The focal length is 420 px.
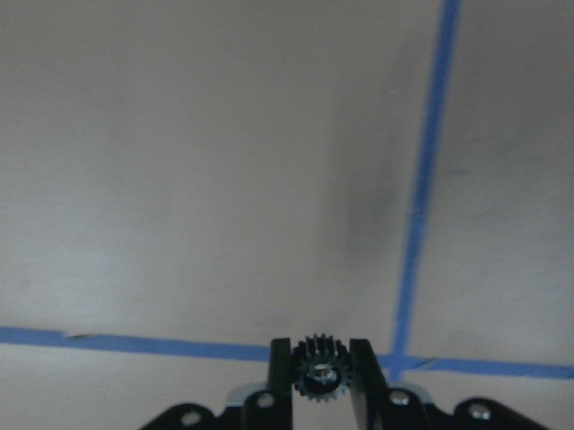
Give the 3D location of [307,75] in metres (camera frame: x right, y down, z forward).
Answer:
(0.010, -0.074, 0.221)

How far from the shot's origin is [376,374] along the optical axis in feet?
0.426

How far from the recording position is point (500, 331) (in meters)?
0.265

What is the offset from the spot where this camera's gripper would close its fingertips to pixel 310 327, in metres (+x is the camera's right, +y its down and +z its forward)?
(0.001, 0.010, 0.091)

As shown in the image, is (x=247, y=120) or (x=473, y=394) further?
(x=473, y=394)

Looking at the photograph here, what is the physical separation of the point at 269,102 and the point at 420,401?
0.531ft

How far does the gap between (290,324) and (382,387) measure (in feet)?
0.435

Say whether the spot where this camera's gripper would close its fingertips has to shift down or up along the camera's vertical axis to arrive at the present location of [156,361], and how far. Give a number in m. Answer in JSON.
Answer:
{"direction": "down", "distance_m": 0.029}

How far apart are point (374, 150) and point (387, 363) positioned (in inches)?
5.22

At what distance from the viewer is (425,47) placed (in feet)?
0.737

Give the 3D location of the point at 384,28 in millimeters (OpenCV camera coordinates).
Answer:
(50, -99, 221)

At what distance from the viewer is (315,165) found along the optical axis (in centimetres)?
23.1

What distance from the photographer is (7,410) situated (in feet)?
0.794

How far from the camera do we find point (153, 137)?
0.220 metres

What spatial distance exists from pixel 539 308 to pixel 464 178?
0.102 meters

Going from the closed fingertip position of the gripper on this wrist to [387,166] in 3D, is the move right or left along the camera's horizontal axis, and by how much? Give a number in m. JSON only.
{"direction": "right", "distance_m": 0.044}

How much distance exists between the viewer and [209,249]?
0.235 m

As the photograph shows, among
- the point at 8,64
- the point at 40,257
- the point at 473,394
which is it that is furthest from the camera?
the point at 473,394

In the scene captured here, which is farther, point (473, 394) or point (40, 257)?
point (473, 394)

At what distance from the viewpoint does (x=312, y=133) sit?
228 millimetres

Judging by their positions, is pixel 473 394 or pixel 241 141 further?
pixel 473 394

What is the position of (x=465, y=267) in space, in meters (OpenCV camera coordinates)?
(0.107, 0.032, 0.253)

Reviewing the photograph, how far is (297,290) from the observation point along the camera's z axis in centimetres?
24.5

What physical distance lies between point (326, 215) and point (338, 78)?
2.96 inches

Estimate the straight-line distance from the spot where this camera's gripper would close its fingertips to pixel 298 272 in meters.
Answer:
0.087

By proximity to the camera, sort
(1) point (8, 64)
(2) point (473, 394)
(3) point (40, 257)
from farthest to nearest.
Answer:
(2) point (473, 394)
(3) point (40, 257)
(1) point (8, 64)

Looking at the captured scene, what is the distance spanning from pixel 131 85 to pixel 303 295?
5.84 inches
